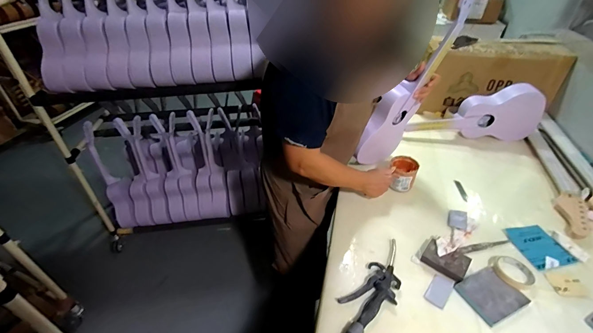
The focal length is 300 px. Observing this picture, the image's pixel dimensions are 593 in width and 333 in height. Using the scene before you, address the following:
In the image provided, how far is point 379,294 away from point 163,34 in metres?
1.123

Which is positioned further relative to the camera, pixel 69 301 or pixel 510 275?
pixel 69 301

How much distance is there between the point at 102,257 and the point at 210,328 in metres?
0.767

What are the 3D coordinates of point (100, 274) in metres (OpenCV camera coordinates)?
(-1.044, 0.578, 1.589)

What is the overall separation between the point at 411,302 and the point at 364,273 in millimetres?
116

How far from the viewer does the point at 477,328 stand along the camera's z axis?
607 millimetres

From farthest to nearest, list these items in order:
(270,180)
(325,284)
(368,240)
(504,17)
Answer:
1. (504,17)
2. (270,180)
3. (368,240)
4. (325,284)

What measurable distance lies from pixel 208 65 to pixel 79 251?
4.257ft

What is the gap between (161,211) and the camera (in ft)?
5.163

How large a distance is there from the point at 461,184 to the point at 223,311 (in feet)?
3.795

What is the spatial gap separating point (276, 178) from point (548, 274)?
0.710 meters

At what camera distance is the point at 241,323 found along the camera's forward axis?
1351mm

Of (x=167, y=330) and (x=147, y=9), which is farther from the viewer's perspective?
(x=167, y=330)

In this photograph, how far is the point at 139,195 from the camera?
61.36 inches

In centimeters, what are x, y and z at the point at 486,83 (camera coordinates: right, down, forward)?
(76.1, -33.1, 119.3)

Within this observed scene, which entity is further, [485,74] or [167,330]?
[167,330]

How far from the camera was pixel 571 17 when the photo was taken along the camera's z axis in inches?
46.82

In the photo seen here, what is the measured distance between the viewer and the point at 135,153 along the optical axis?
1.524 metres

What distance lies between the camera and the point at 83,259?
1.600 metres

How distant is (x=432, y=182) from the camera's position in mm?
951

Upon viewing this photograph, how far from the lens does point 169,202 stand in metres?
1.571

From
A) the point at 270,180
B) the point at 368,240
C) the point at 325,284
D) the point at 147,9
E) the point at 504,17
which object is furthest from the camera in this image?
the point at 504,17

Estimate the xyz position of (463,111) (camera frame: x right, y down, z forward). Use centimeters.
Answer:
(62.2, -20.4, 111.0)
